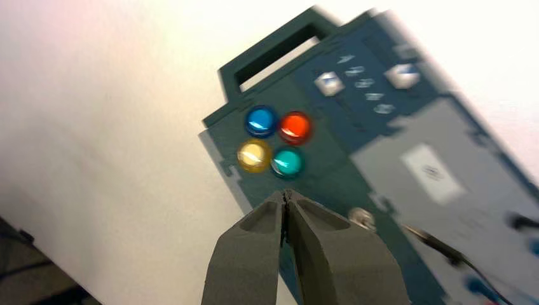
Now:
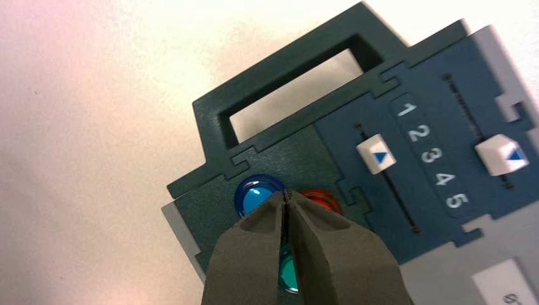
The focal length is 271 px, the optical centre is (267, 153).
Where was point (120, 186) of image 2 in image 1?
[164, 156]
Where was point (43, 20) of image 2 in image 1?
[118, 52]
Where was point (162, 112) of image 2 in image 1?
[195, 101]
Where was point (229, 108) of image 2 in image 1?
[241, 70]
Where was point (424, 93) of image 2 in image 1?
[353, 49]
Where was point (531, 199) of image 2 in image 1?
[427, 102]
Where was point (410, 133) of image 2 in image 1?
[348, 72]
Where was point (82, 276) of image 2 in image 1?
[133, 227]
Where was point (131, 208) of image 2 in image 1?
[171, 171]
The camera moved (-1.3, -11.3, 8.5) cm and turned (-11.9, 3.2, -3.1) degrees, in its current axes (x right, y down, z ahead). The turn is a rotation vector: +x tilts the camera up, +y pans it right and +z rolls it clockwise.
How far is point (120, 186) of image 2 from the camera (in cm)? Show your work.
In image 1: (164, 156)
Lens distortion: small
Without the rotation = (164, 156) rotated by (11.9, -3.2, 3.1) degrees = (145, 92)
Disparity in y = 92 - 186 = -94 px
Pixels from centre = 92 - 153 = -61 px
Depth = (focal length * move down - pixels from centre * move ahead) / disparity = (271 * (-11.3) - (-61) * 8.5) / (-94) = (-3062.3 - (-518.5)) / (-94) = -2543.8 / (-94) = 27.1 cm
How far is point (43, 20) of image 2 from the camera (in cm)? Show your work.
In image 1: (118, 52)
Lens distortion: small
Without the rotation = (118, 52) rotated by (11.9, -3.2, 3.1) degrees = (87, -34)
Disparity in y = -34 - 20 = -54 px
Pixels from centre = -34 - 153 = -187 px
Depth = (focal length * move down - pixels from centre * move ahead) / disparity = (271 * (-11.3) - (-187) * 8.5) / (-54) = (-3062.3 - (-1589.5)) / (-54) = -1472.8 / (-54) = 27.3 cm
